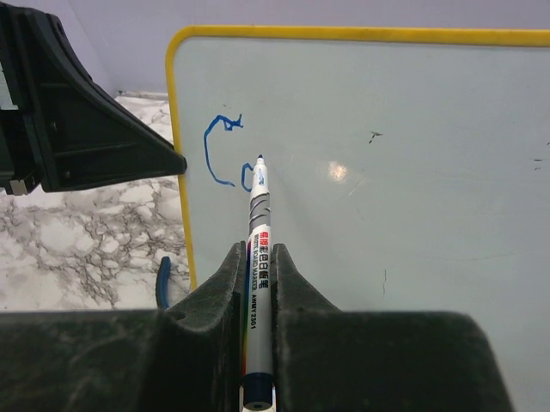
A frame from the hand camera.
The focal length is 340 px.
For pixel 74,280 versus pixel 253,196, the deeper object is pixel 74,280.
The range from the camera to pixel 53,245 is 47 cm.
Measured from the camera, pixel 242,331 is 10 cm away.
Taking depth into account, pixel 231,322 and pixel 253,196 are 9 cm apart.
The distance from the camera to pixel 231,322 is 8 cm.
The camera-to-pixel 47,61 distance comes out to 18 cm.
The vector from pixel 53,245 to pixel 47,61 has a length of 37 cm.
